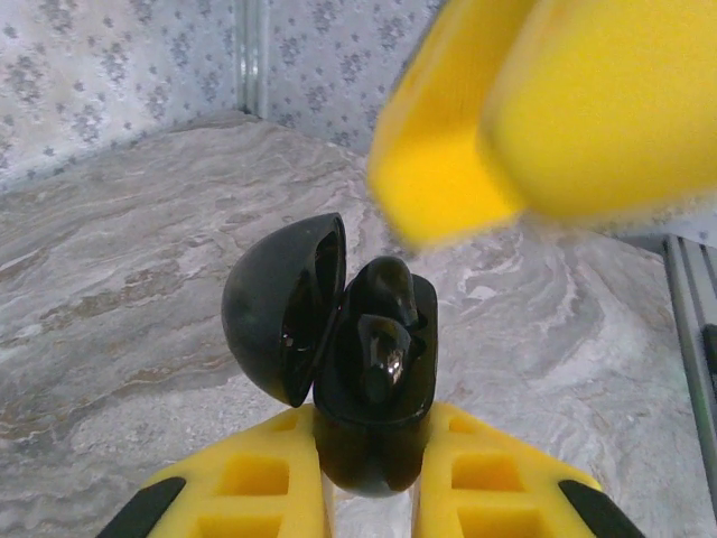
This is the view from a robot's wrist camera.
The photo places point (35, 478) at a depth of 259 millimetres.
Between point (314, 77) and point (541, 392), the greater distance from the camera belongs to point (314, 77).
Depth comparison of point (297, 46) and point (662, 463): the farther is point (297, 46).
